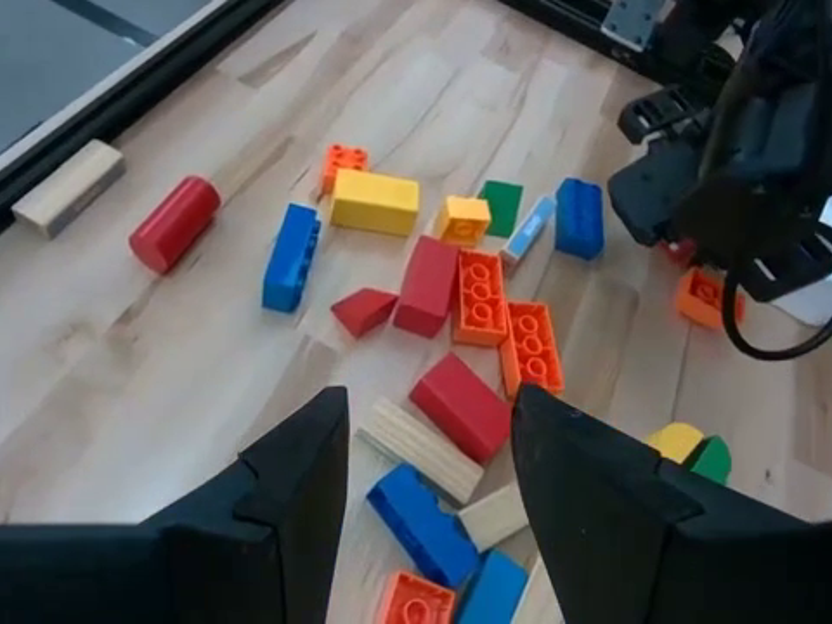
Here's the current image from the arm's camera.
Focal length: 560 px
Suppose this photo were printed on window glass so it reads correctly from indoors. Seen from indoors, is the wooden block at (84, 175) to the left or right of the red block at (453, 397)? Return JSON.
Answer: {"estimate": "left"}
Trimming a strip off just one side edge, which side, left or right, would you crop to cut out the wooden block at (84, 175) but keep the blue brick at (442, 552)? Return JSON.
Answer: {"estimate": "left"}
